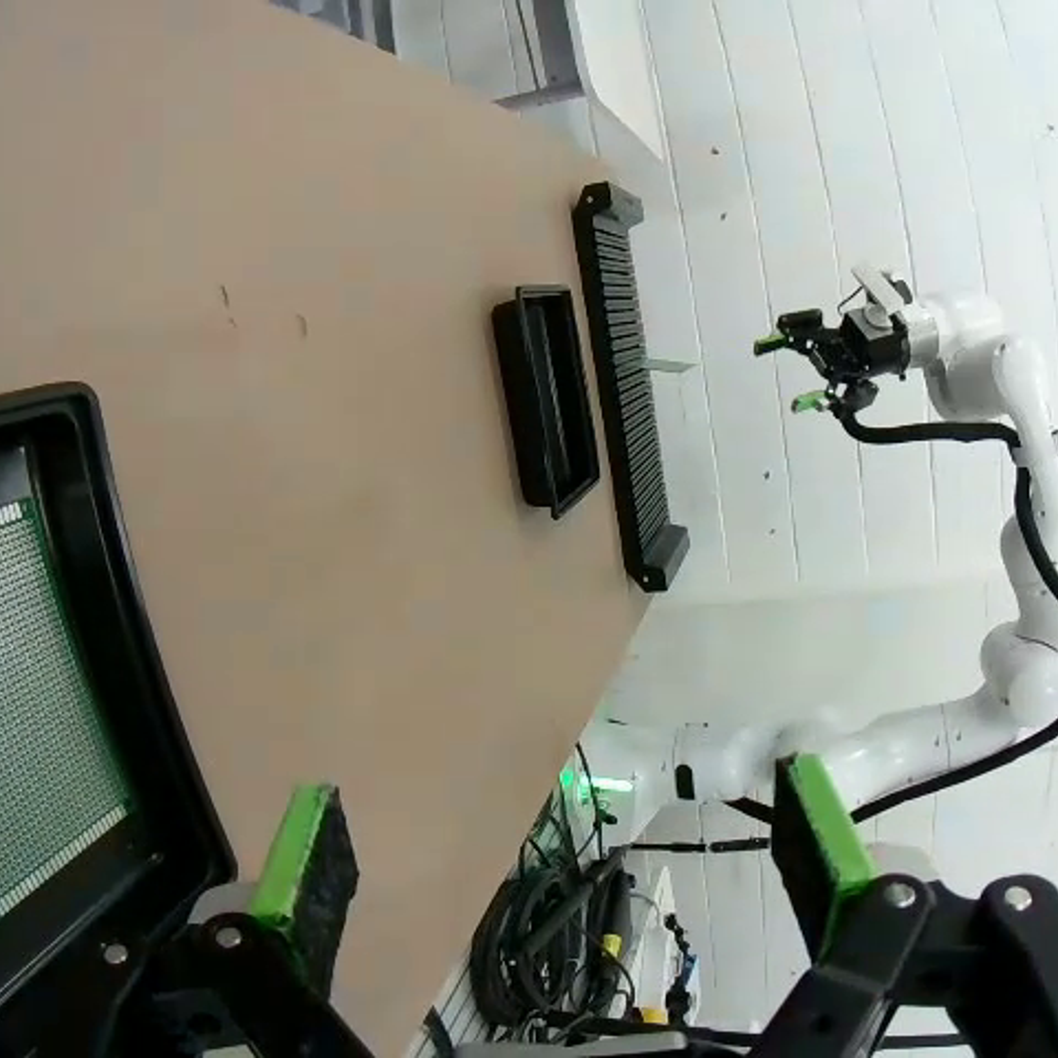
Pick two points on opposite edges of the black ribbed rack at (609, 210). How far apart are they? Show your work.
Physical size ≈ 47.8 cm
Edges: (603, 183), (659, 589)
Apparent size = sqrt((659 - 603)^2 + (589 - 183)^2) = 410 px
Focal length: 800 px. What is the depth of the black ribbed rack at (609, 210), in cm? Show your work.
Depth = focal length * physical size / apparent size = 800 * 47.8 / 410 = 93.3 cm
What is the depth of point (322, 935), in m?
0.108
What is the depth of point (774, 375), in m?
2.006
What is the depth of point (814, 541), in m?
2.094
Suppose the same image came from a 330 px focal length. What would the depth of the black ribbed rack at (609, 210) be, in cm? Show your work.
Depth = focal length * physical size / apparent size = 330 * 47.8 / 410 = 38.5 cm
